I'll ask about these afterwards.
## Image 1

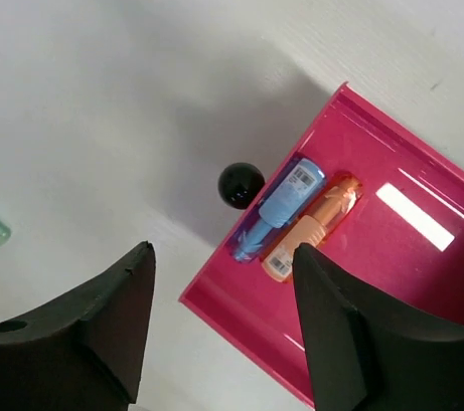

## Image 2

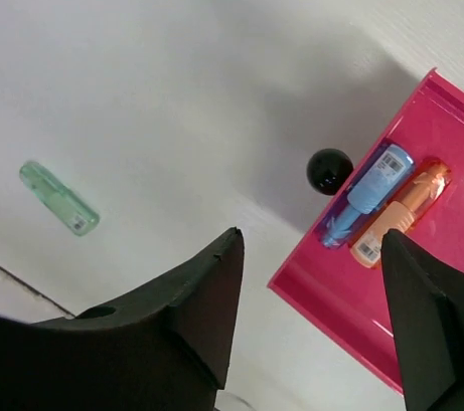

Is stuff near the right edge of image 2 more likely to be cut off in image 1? No.
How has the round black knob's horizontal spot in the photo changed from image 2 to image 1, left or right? Left.
